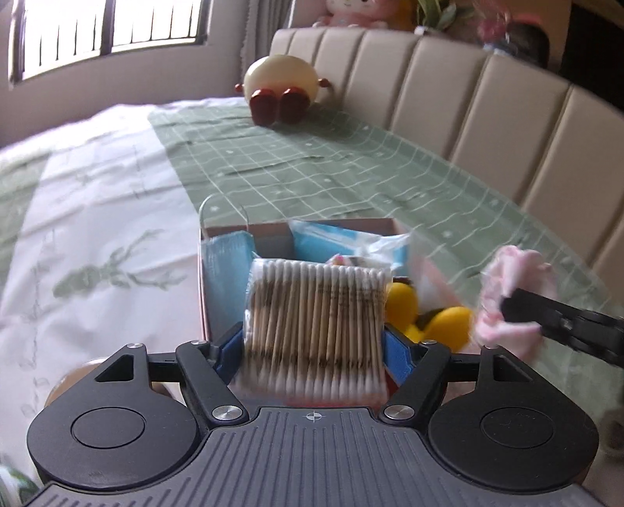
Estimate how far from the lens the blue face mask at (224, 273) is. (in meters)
roughly 0.201 meters

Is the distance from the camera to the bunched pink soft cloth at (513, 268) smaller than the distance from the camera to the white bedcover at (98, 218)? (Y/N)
Y

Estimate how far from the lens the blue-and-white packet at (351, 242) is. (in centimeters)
roughly 24.4 centimeters

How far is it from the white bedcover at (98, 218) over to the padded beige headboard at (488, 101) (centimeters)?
roughly 70.8 centimeters

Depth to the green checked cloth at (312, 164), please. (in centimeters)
roughly 53.1 centimeters

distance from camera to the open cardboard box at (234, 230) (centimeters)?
roughly 23.5 centimeters

